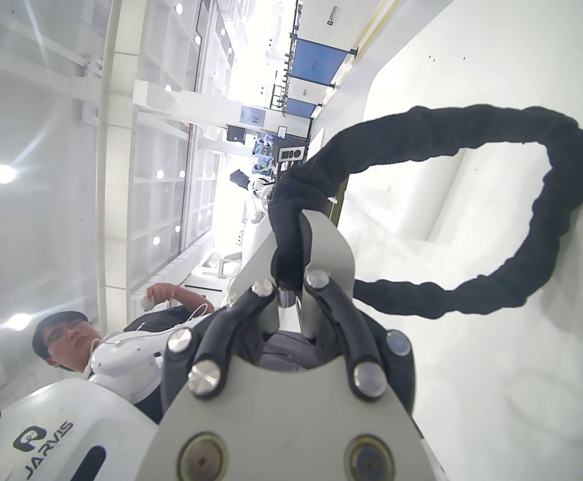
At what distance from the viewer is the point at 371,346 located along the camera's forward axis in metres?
0.06

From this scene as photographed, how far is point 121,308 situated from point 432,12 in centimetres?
620.4

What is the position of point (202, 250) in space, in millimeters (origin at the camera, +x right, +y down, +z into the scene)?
(-2716, 560, 6725)

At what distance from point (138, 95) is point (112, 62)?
684 mm

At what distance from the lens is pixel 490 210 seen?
0.719 feet

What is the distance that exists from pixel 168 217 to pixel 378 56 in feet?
17.86

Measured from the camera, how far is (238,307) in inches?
3.07

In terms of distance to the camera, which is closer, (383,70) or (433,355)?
(433,355)

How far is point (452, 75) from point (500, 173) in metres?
0.18

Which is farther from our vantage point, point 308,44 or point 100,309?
point 100,309

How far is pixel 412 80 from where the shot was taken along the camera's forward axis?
39.7cm

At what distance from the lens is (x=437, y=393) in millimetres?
238

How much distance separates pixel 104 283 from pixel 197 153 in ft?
12.75

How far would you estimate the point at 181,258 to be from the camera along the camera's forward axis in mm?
6137

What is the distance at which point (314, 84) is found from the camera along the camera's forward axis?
4.55m

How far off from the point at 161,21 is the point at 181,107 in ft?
5.17

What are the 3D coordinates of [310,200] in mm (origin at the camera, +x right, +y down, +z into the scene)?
(10, -17, 115)

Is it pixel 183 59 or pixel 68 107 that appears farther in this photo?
pixel 183 59

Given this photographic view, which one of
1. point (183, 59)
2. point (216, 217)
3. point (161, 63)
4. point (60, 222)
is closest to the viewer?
point (60, 222)

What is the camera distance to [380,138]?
0.11 m

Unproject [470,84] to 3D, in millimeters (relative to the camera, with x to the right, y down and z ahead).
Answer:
(230, -189, 261)

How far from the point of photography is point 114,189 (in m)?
3.67

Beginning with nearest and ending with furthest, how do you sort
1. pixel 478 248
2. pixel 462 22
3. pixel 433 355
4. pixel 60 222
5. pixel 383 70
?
pixel 478 248, pixel 433 355, pixel 462 22, pixel 383 70, pixel 60 222
